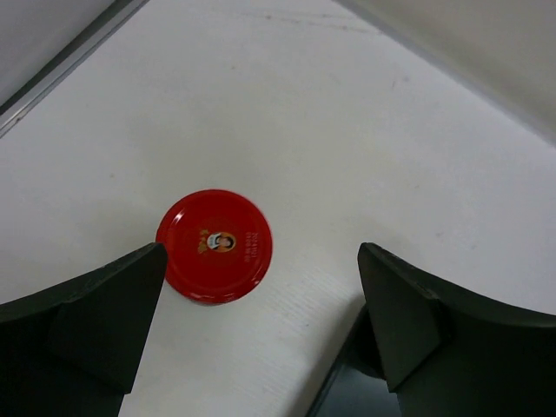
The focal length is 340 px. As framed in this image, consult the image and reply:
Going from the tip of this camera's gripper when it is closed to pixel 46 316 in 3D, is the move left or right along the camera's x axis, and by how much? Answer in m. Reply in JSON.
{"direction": "left", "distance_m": 0.043}

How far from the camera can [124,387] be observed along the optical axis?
108 mm

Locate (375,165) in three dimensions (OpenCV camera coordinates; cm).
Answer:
(11.8, -5.4, 38.4)

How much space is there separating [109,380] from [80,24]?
0.416m

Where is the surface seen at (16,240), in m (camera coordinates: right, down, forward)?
(-0.222, 0.023, 0.292)

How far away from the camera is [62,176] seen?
314mm

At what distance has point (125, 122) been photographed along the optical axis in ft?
1.118

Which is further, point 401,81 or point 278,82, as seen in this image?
point 401,81

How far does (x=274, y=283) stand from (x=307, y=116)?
190 millimetres

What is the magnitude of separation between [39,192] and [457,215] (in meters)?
0.435

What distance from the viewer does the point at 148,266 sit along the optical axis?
0.129m

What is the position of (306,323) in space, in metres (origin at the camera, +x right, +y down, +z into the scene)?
(0.033, 0.105, 0.321)

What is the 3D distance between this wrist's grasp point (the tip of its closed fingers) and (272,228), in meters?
0.191

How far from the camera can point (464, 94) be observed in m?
0.441

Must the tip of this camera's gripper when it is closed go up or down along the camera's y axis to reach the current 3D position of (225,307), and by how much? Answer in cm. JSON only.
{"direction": "down", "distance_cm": 7.0}

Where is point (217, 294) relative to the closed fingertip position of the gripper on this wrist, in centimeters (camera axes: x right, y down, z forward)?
(-2.4, 2.8, 3.4)

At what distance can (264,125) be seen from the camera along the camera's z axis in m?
0.370

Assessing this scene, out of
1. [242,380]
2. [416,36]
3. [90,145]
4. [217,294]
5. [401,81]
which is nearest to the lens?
[217,294]

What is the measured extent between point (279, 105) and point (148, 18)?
0.587 feet

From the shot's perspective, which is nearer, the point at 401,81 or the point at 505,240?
the point at 505,240

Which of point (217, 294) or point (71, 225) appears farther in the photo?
point (71, 225)

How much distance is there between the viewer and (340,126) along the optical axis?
0.389 meters

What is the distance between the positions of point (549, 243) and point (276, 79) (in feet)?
1.247

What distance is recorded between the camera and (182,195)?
332 millimetres

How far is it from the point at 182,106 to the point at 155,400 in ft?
0.922

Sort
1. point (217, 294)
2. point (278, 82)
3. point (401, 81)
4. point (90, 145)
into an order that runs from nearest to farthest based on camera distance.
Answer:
point (217, 294) → point (90, 145) → point (278, 82) → point (401, 81)

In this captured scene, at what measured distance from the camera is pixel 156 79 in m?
0.361
